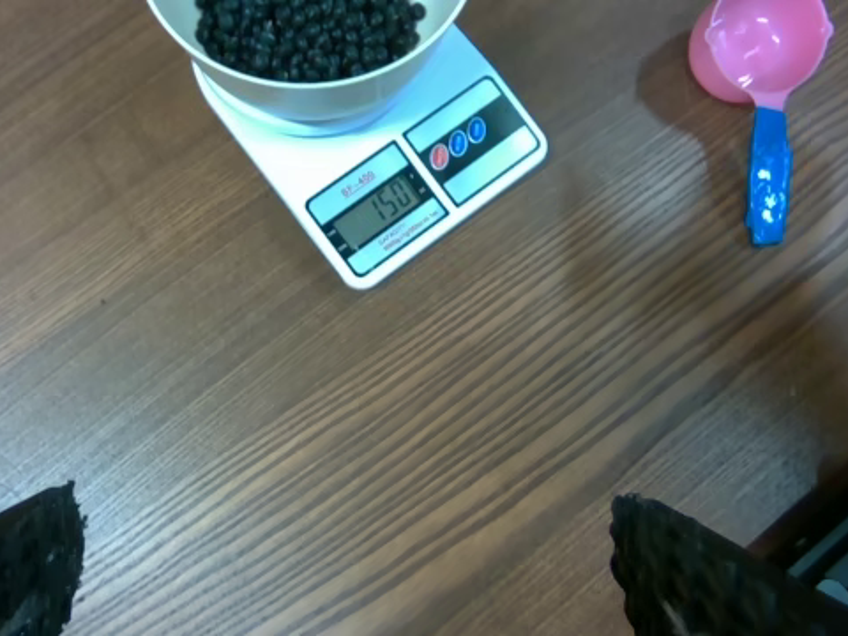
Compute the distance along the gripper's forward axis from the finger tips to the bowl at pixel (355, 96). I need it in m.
about 0.225 m

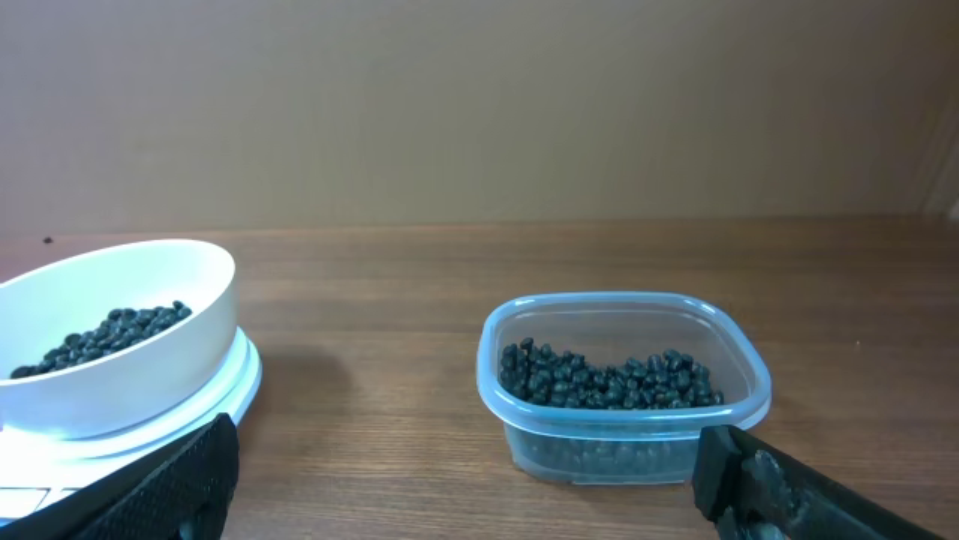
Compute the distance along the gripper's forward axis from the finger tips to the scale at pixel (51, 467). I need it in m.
about 0.141 m

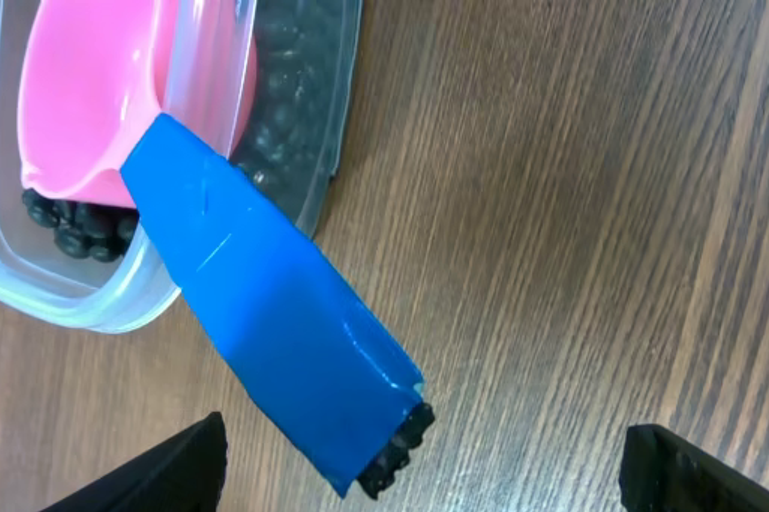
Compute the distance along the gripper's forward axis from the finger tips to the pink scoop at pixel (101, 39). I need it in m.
about 0.087 m

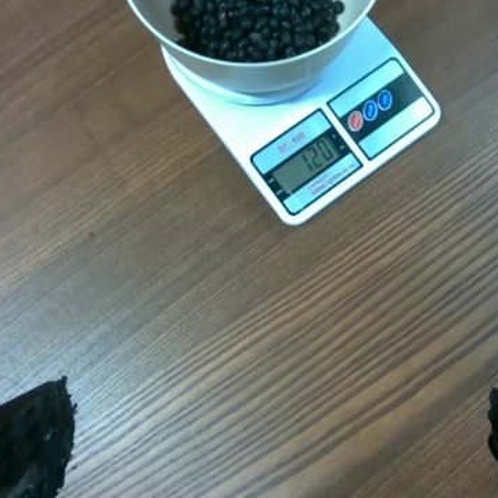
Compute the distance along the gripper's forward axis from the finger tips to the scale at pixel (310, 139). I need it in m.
about 0.267 m

